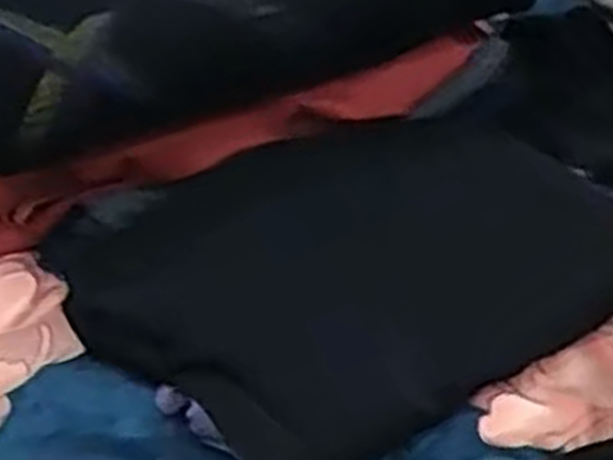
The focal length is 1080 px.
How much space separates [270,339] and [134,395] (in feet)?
0.28

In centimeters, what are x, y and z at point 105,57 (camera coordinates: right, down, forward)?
(-11.5, -9.9, 64.7)

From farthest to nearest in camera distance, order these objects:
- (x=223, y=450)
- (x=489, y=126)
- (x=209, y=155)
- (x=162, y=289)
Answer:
(x=489, y=126) > (x=209, y=155) > (x=162, y=289) > (x=223, y=450)

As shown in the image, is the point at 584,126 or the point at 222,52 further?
the point at 584,126

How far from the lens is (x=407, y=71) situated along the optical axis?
2.571 ft

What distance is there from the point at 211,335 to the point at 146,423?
0.205ft

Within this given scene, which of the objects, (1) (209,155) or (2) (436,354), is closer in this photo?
(2) (436,354)

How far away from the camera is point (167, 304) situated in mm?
640

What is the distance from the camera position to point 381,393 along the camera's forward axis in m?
0.64

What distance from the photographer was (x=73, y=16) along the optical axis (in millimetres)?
696

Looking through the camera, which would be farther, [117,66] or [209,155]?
[209,155]

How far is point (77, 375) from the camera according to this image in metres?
0.65

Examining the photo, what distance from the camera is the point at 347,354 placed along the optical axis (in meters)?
0.65

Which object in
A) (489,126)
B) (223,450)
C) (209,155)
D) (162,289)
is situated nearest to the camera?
(223,450)

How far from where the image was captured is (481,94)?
0.81 meters

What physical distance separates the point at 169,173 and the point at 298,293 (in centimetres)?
14.0

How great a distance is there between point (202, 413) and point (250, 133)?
0.21 meters

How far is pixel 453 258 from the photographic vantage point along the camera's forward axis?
0.67 meters

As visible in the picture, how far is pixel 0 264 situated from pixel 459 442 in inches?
13.59

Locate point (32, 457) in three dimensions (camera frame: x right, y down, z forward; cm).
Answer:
(-14.4, 12.1, 58.8)

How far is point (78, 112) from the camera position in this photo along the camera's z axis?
664 mm

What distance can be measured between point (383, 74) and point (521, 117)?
0.392 feet

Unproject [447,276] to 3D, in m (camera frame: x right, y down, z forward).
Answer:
(0.088, 0.029, 0.666)
